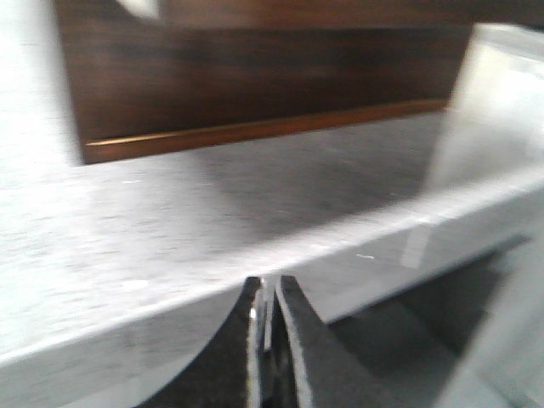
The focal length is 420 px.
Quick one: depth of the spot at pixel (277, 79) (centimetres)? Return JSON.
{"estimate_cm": 28.8}
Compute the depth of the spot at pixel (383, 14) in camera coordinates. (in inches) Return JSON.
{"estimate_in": 5.8}
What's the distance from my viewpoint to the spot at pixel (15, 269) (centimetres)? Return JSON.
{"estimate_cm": 18.2}
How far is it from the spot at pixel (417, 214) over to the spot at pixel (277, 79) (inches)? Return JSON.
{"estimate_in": 5.0}
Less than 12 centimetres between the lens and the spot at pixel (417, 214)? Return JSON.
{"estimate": false}
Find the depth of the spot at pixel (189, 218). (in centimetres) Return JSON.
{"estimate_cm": 22.3}
